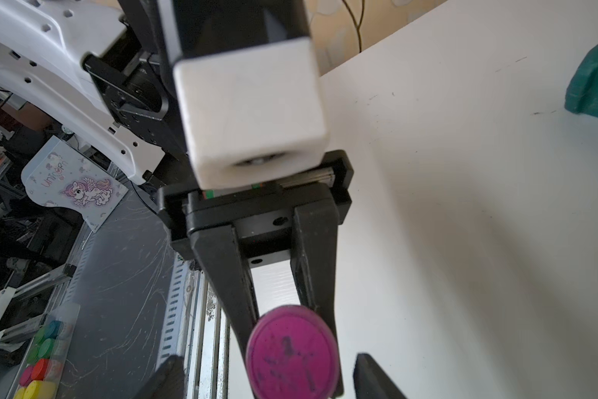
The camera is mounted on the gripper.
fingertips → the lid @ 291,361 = 1 centimetre
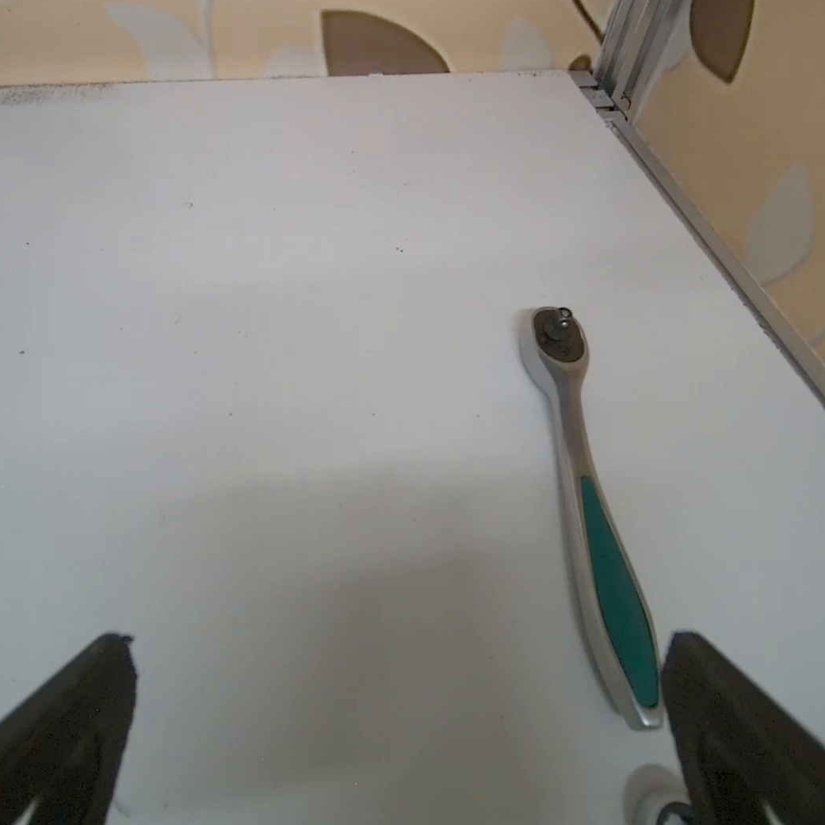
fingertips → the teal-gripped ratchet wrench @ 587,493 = 15 centimetres
